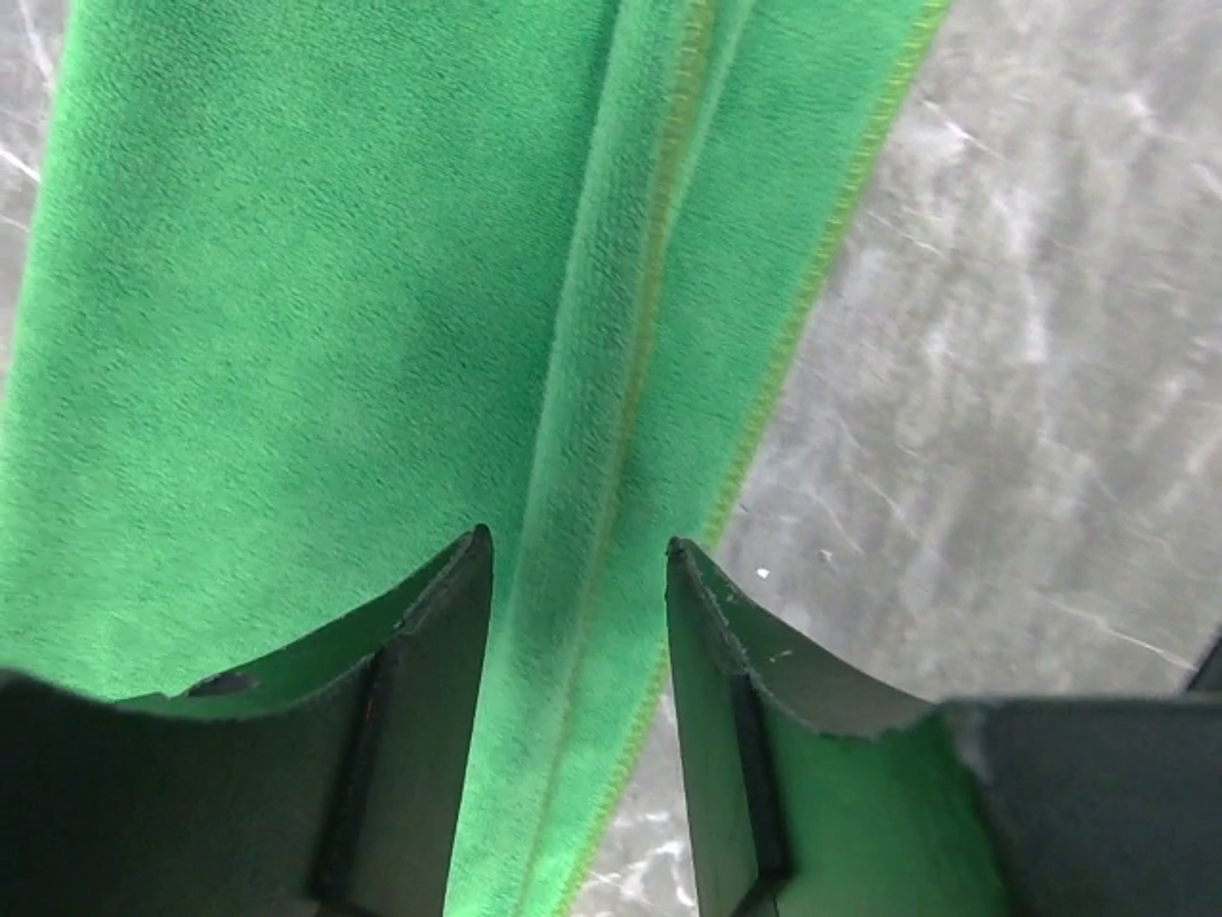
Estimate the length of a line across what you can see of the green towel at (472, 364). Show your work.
Real span ≈ 15.1 cm
Endpoints: (45, 188), (742, 475)
Span in pixels = sqrt((742 - 45)^2 + (475 - 188)^2) = 754 px
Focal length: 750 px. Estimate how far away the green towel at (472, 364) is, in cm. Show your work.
Distance = focal length * real span / span in pixels = 750 * 15.1 / 754 = 15.0 cm
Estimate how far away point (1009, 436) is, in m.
0.180
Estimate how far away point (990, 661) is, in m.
0.199
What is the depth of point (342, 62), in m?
0.136
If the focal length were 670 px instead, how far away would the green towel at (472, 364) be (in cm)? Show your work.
Distance = focal length * real span / span in pixels = 670 * 15.1 / 754 = 13.4 cm
